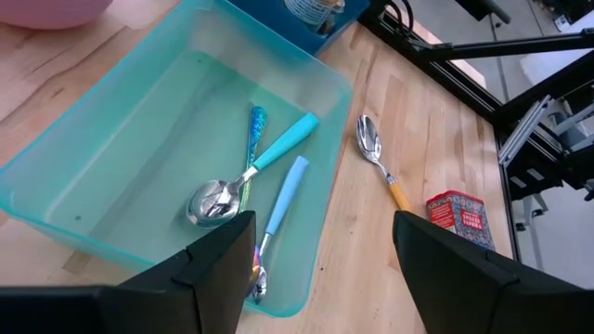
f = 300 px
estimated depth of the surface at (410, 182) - 42 cm
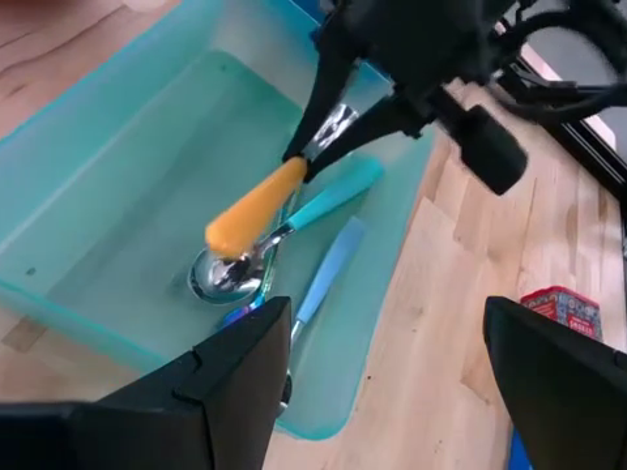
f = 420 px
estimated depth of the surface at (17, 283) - 22 cm
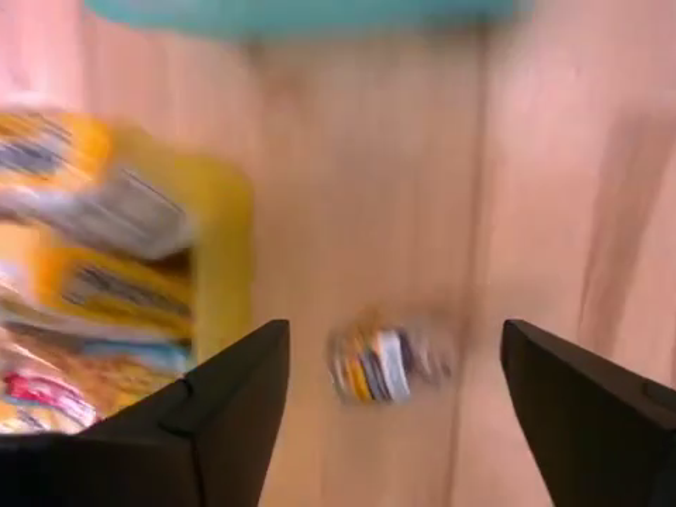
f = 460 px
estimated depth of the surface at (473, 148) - 22 cm
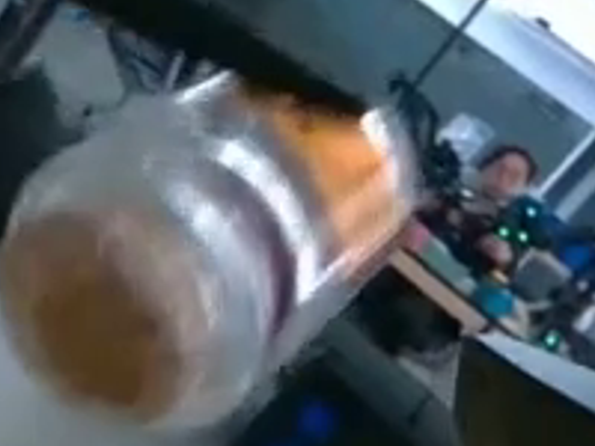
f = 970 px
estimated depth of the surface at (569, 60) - 461 cm
